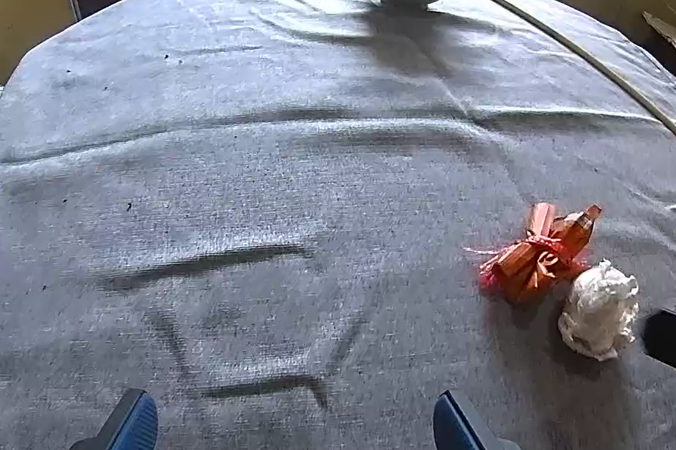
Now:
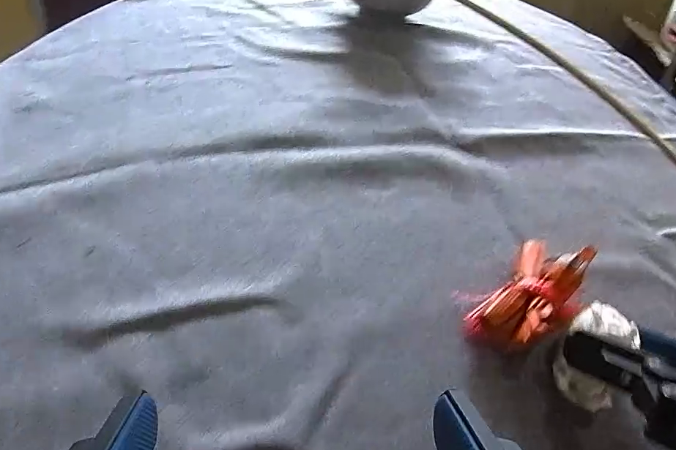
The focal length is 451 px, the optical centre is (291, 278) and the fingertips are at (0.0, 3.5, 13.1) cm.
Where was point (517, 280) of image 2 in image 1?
[527, 236]
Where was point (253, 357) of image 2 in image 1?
[281, 299]
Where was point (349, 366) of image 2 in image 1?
[371, 309]
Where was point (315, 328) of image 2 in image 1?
[339, 275]
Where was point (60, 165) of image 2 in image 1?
[98, 133]
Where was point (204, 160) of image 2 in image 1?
[235, 129]
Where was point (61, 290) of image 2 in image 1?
[100, 241]
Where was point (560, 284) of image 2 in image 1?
[568, 240]
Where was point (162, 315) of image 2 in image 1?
[195, 262]
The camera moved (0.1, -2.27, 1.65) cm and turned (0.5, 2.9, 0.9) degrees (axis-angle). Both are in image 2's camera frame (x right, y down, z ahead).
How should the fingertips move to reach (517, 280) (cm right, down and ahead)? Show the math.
Same point in image 1: (527, 236)
Lens distortion: too large to triangulate
Depth ~ 20.5 cm
Right of the camera ~ 11.2 cm
Down from the camera ~ 0.1 cm
Offset = (right, down, depth) - fingertips = (11.2, 0.1, 20.5) - (0.0, 3.5, 13.1) = (11.2, -3.4, 7.4) cm
Between the fingers? no
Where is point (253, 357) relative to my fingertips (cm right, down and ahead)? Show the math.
Same point in image 1: (281, 299)
Lens distortion: small
Corrected for the turn = (281, 299) rotated by (-0.5, -2.9, -0.9) degrees = (258, 303)
Shift in y = 303 - 357 = -54 px
Pixels from centre = 303 - 278 = 25 px
Depth = (focal length * move down - pixels from centre * move ahead) / shift = (451 * (-2.27) - 25 * 1.65) / (-54) = (-1023.77 - 41.25) / (-54) = -1065.02 / (-54) = 19.7 cm
Right of the camera = (x - centre x) * depth / focal length = (253 - 291) * 19.7 / 451 = -1.7 cm
Down from the camera = (y - centre y) * depth / focal length = (357 - 278) * 19.7 / 451 = 3.5 cm
Offset = (right, down, depth) - fingertips = (-1.7, 3.5, 19.7) - (0.0, 3.5, 13.1) = (-1.7, 0.0, 6.6) cm
Between the fingers? no
